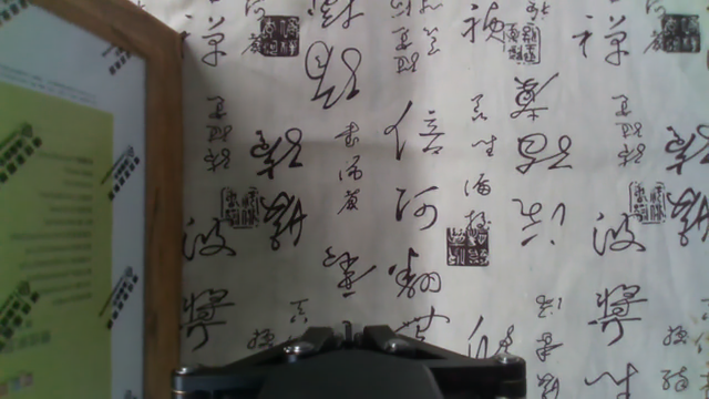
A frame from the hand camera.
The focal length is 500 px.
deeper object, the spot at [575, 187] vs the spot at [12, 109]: The spot at [575, 187]
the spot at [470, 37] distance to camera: 38.0 centimeters
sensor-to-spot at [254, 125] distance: 37.5 centimeters
